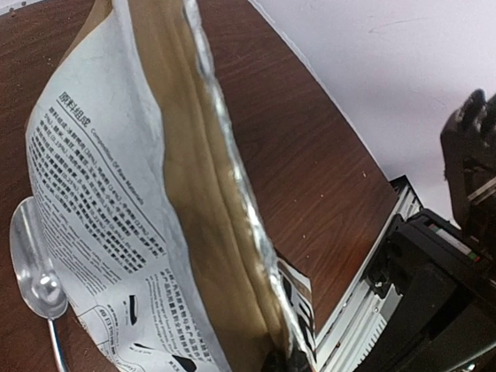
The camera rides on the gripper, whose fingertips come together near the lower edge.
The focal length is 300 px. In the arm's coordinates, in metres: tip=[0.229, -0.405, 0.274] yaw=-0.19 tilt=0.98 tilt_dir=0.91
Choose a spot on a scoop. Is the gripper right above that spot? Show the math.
Scoop: pixel (42, 291)
Spot straight below the gripper: (152, 333)
Offset right in the image ~ -0.126 m
Offset up in the image ~ 0.024 m
Image right, in the arm's axes = (cos(yaw), sin(yaw)) = (cos(-0.19), sin(-0.19)) = (0.982, -0.189)
Image up, in the arm's axes = (-sin(yaw), cos(yaw)) = (0.189, 0.982)
Move = offset right * image right + offset up * image up = -0.126 * (0.982, -0.189) + 0.024 * (0.189, 0.982) = (-0.119, 0.047) m
New position = tip + move = (0.229, -0.405) + (-0.119, 0.047) = (0.110, -0.358) m
Length of the move = sqrt((-0.119)**2 + 0.047**2) = 0.128 m
Lined up (within 0.02 m)? 0.128 >= 0.02, so no
